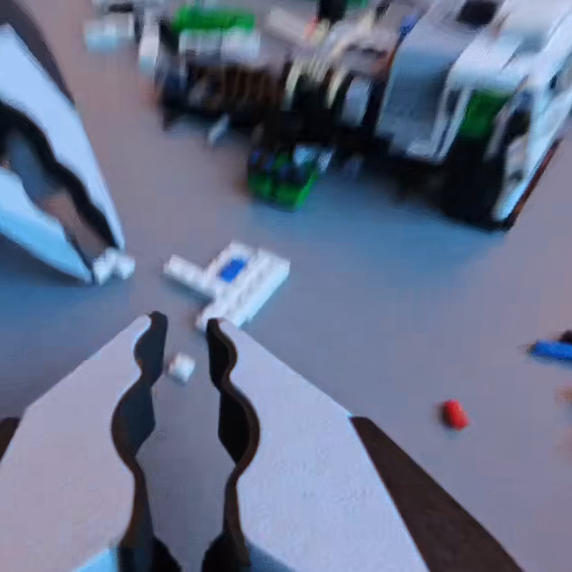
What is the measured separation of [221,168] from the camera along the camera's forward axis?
0.937ft

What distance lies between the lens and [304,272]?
0.24 meters

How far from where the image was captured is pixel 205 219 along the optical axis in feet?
0.85

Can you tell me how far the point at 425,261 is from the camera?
0.24 metres

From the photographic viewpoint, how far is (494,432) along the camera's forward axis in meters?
0.19

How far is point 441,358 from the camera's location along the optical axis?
20.6cm

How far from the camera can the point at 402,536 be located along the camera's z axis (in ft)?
0.23

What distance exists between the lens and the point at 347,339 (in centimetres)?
21.1

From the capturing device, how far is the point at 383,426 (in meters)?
0.19
